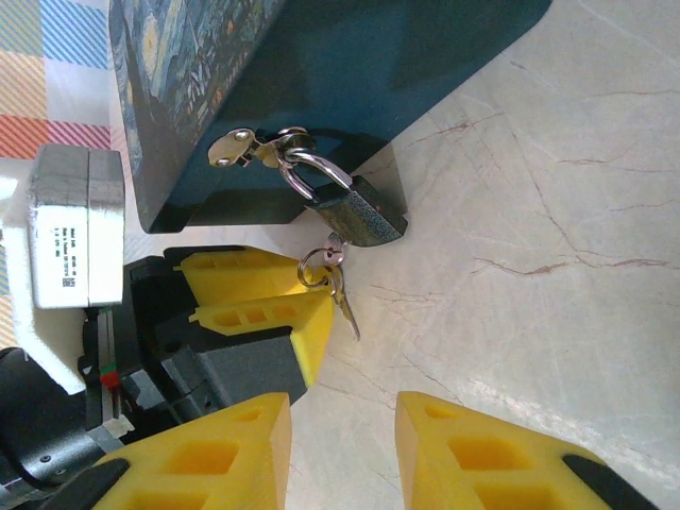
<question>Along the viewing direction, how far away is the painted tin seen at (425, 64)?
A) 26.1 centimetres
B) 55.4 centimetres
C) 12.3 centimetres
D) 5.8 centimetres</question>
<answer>C</answer>
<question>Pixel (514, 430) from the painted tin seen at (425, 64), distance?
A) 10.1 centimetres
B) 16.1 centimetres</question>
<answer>A</answer>
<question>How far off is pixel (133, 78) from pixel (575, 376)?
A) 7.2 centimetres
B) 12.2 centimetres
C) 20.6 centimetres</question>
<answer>C</answer>
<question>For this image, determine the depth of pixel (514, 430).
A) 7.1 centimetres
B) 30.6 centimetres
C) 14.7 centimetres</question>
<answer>A</answer>
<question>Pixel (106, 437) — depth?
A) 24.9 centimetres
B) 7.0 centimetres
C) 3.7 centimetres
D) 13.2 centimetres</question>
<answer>D</answer>
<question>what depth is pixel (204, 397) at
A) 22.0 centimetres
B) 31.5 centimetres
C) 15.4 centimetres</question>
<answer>C</answer>
